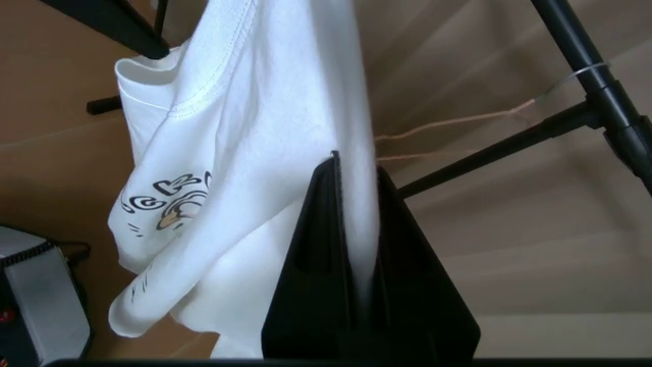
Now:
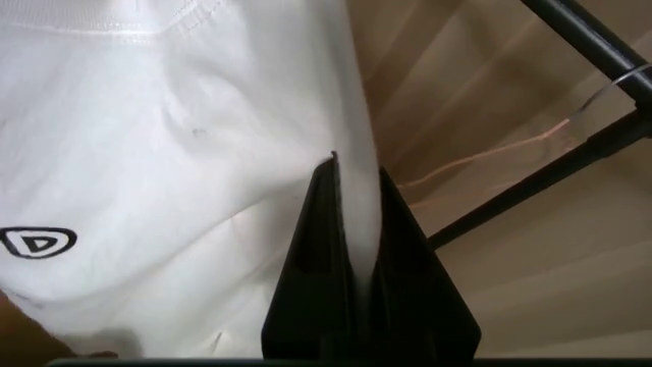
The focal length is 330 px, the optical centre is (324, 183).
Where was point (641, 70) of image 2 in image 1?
[596, 67]
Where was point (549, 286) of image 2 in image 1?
[497, 268]
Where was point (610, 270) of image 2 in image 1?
[551, 262]
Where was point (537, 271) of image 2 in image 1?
[491, 252]
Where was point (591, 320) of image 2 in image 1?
[523, 304]
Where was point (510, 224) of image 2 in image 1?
[479, 205]
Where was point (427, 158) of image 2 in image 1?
[422, 128]
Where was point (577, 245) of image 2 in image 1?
[529, 234]
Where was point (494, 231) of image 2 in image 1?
[464, 209]
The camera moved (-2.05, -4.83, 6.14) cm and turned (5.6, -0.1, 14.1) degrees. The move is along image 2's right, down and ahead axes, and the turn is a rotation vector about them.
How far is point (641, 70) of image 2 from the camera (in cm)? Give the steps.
Same point in image 1: (596, 67)
Lens distortion: small
Without the rotation = (596, 67) rotated by (-5.6, 0.1, -14.1) degrees = (555, 42)
Shift in x = 555 - 641 = -86 px
Pixels from centre = 555 - 324 = 231 px
Depth = (focal length × move right - pixels from centre × move ahead) / shift = (330 × (-2.05) - 231 × 6.14) / (-86) = (-676.5 - 1418.34) / (-86) = -2094.84 / (-86) = 24.4 cm
